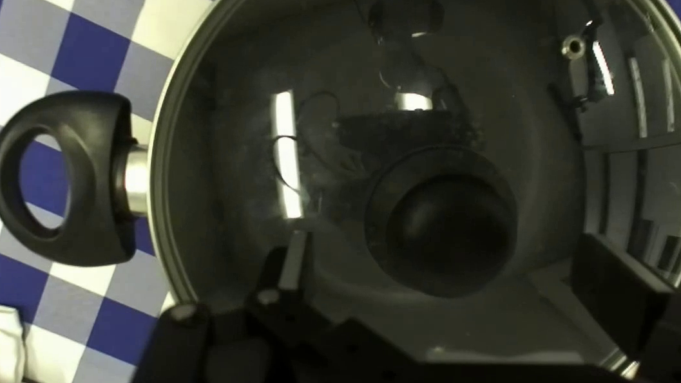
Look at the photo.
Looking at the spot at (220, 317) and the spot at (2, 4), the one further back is the spot at (2, 4).
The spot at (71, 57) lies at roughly 31.4 cm from the camera.
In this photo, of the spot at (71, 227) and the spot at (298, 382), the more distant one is the spot at (71, 227).
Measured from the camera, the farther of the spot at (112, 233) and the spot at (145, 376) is the spot at (112, 233).
